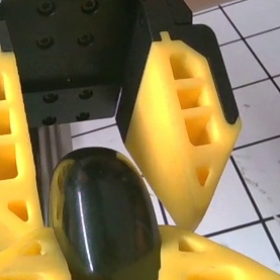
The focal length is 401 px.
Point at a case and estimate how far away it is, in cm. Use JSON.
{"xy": [100, 209], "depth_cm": 7.7}
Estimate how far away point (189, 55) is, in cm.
13.8
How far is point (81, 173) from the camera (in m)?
0.084
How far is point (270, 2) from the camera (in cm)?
68.3
